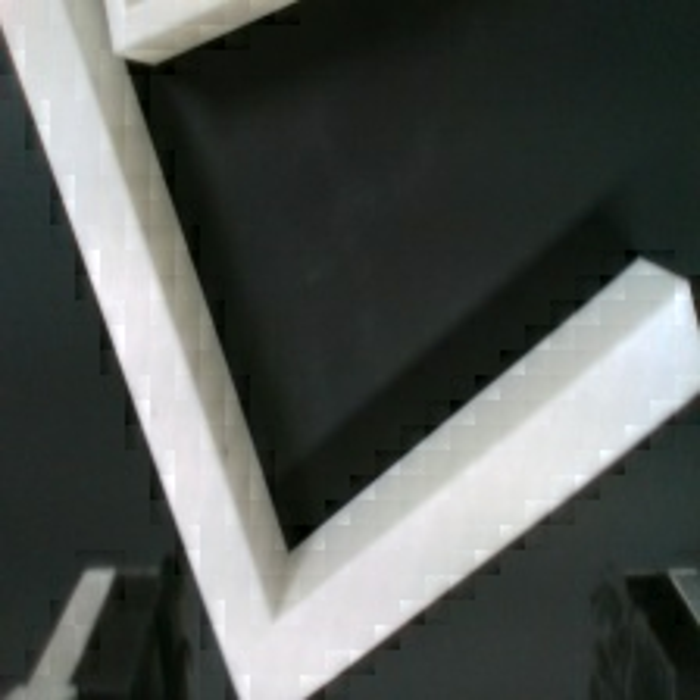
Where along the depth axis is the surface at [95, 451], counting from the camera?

20.1 centimetres

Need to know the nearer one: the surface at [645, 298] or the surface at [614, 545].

the surface at [645, 298]

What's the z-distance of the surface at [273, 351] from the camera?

19.2 centimetres

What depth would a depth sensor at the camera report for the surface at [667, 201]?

18.2 centimetres

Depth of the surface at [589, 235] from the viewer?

18.4 centimetres

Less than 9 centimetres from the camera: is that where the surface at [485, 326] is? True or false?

false

